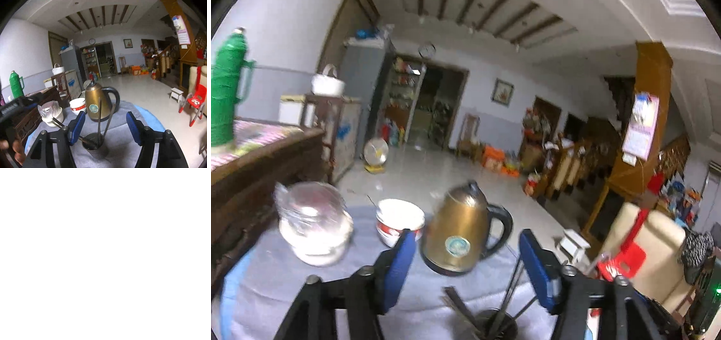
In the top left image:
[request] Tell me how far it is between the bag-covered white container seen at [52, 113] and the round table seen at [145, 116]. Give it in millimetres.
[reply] 574mm.
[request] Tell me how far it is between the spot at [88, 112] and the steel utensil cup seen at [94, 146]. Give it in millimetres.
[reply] 255mm.
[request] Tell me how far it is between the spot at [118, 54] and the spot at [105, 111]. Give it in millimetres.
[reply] 4403mm.
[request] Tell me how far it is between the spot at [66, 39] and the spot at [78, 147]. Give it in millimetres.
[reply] 4361mm.
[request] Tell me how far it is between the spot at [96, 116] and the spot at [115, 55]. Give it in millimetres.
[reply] 4407mm.
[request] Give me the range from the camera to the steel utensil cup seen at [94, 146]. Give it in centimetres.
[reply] 22.7cm.
